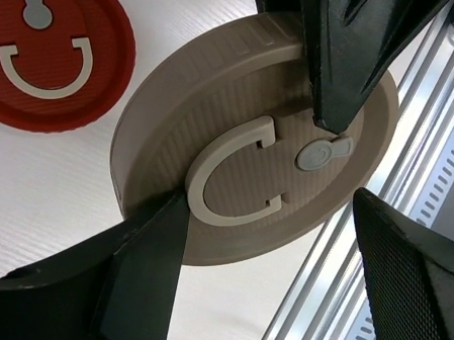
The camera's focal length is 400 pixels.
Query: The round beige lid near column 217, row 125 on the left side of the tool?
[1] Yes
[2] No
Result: 1
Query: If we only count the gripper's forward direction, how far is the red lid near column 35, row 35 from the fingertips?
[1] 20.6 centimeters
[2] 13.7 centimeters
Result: 2
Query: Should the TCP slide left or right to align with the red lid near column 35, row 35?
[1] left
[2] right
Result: 1
